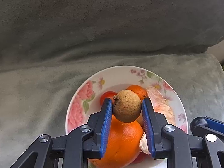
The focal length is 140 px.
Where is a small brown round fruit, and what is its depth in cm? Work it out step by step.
Pixel: (127, 106)
Edge pixels: (126, 89), (126, 123)
Size in the image = 123 − 89 = 34 px
True size ≈ 3.0 cm
Distance from the camera = focal length × true size / size in the image = 140 × 3.0 / 34 = 12.4 cm
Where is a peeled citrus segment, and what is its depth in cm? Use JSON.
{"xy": [160, 104], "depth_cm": 18.3}
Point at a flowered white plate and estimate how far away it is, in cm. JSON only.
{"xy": [82, 112], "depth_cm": 16.6}
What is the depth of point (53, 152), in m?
0.061
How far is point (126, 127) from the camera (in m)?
0.134
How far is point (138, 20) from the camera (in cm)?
20.9
